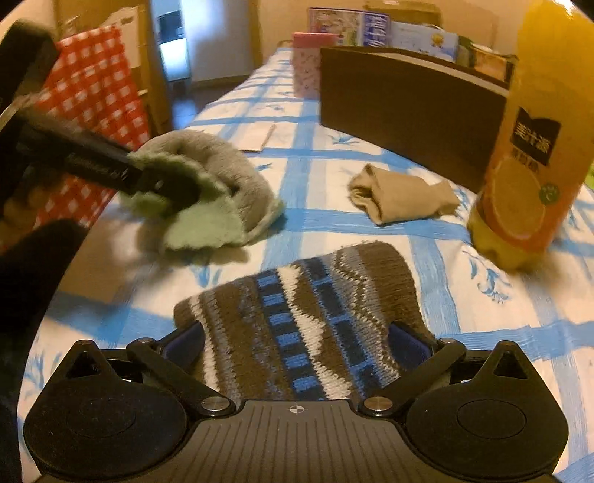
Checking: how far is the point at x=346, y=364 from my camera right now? 12.9 cm.
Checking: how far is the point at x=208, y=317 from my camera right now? 14.6 cm.
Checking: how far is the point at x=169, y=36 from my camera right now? 212.5 cm.
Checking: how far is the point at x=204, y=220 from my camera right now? 19.4 cm.
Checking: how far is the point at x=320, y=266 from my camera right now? 16.4 cm.
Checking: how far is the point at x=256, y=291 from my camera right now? 15.5 cm.
